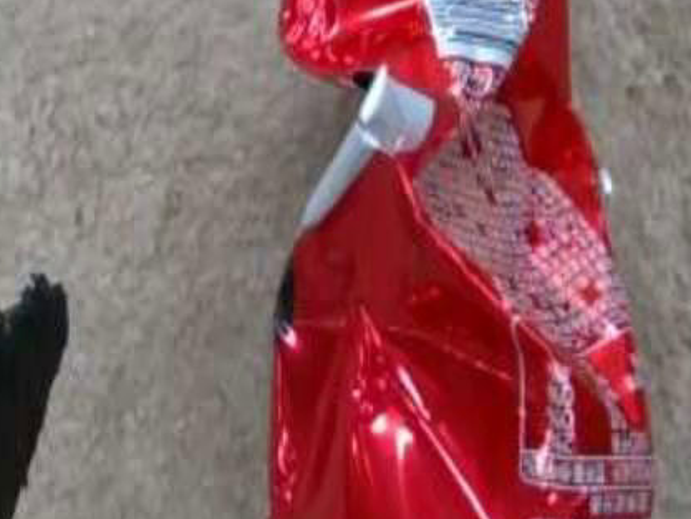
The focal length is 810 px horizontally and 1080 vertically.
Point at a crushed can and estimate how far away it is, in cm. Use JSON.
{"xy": [449, 297], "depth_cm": 12.3}
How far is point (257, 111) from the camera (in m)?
0.194
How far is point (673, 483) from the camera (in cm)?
17.3
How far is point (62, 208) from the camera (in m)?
0.187
